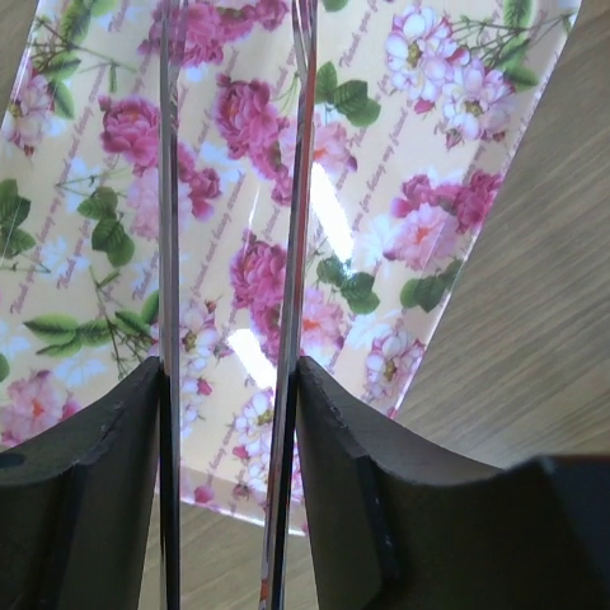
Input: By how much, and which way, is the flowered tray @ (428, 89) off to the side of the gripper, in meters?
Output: right: 0.092 meters
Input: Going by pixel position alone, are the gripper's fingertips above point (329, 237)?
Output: no
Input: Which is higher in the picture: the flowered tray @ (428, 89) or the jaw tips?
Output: the flowered tray @ (428, 89)
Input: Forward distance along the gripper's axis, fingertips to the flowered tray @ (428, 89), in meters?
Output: 0.141 meters
